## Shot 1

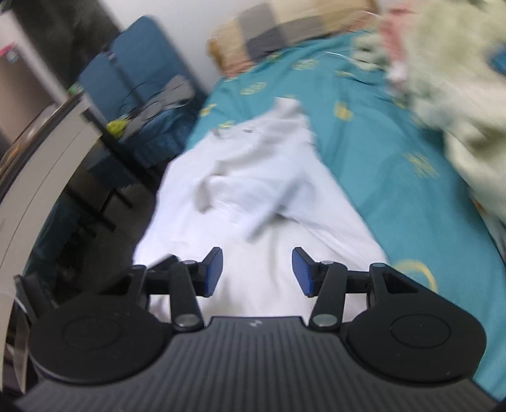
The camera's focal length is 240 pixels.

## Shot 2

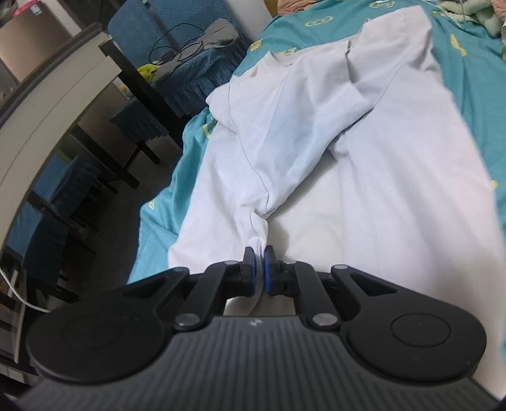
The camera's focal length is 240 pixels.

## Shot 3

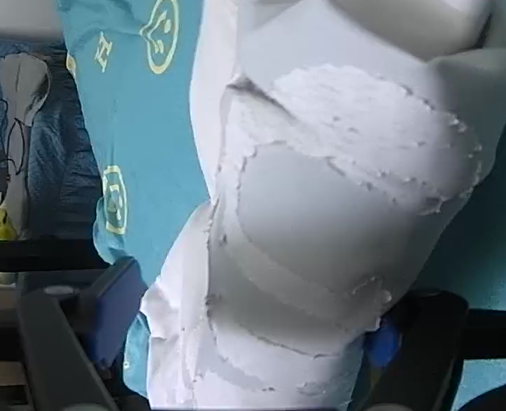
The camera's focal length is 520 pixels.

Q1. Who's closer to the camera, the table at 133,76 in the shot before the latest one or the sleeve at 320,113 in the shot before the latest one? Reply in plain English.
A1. Pretty sure it's the sleeve.

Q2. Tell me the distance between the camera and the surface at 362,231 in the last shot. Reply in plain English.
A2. Maybe 8.7 cm.

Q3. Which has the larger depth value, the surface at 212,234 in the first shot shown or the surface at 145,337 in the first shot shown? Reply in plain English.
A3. The farther one is the surface at 212,234 in the first shot shown.

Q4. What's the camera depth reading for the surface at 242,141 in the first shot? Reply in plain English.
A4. I'd estimate 51.1 cm.

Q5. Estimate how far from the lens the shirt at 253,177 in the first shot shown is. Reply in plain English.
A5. 36.0 cm or so.

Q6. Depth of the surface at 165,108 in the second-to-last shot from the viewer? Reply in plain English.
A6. 73.9 cm, roughly.

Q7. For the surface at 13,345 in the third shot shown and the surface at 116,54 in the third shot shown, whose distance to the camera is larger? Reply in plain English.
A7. The surface at 116,54 in the third shot shown.

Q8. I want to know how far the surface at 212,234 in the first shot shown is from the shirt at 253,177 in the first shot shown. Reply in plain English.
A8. Close to 11.5 cm.

